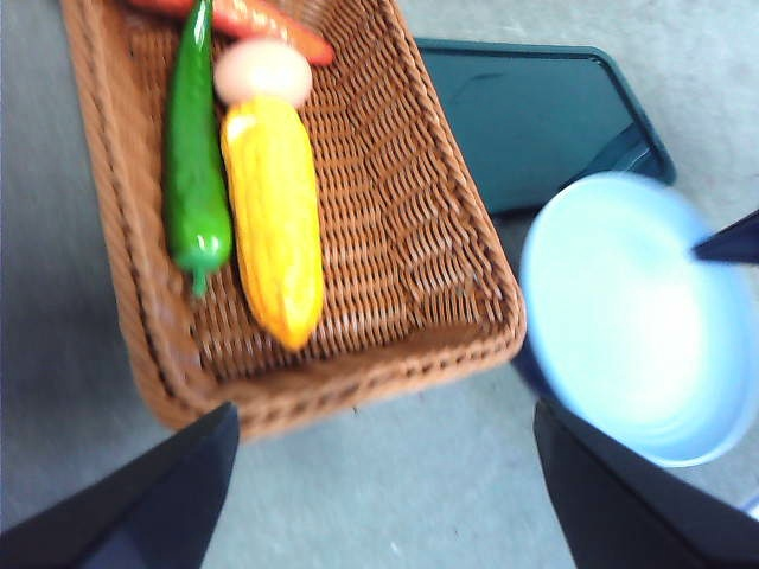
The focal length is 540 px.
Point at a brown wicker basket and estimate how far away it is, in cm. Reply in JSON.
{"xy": [403, 238], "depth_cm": 34.2}
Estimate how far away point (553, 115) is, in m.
0.485
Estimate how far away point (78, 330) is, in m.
0.269
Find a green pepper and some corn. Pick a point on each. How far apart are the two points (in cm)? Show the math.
Green pepper: pixel (193, 154), depth ≈ 28.2 cm
Corn: pixel (273, 213), depth ≈ 27.4 cm
Gap in the image plane ≈ 5.3 cm
Depth gap = 28.2 - 27.4 = 0.8 cm
Total distance = sqrt(gap in the image plane^2 + depth gap^2) = sqrt(5.3^2 + 0.8^2) = 5.4 cm
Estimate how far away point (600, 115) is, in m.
0.514
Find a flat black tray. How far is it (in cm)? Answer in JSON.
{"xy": [523, 120], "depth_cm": 46.6}
